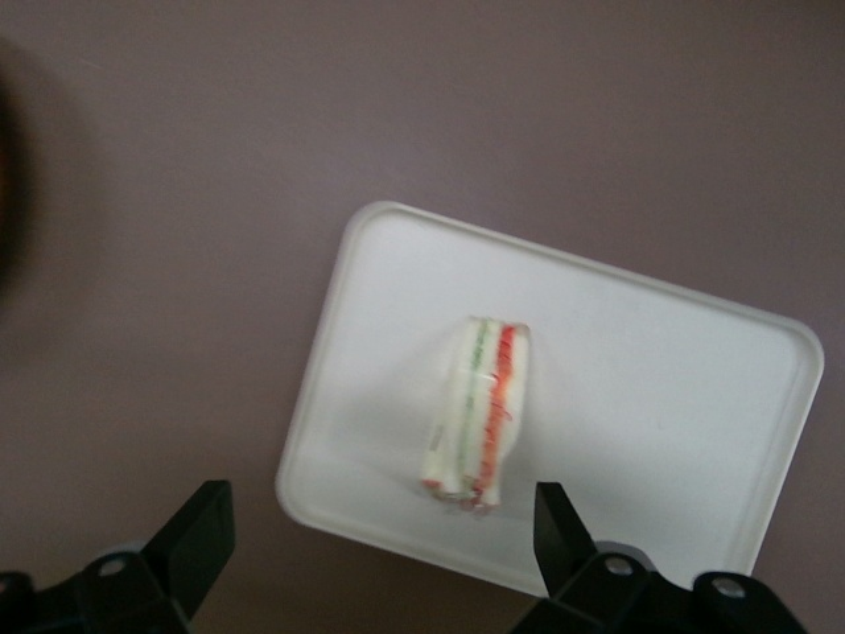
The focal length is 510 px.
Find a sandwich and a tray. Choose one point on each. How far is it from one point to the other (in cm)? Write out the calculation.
Sandwich: at (481, 412), depth ≈ 36.5 cm
Tray: at (634, 396), depth ≈ 40.1 cm
Offset in the image plane ≈ 12.5 cm
Depth offset = 40.1 − 36.5 = 3.6 cm
Straight-line distance = √(offset in the image plane² + depth offset²) = √(12.5² + 3.6²) = 13.0 cm
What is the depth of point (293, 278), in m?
0.41
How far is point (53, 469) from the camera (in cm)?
42.9
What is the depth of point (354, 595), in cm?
42.3
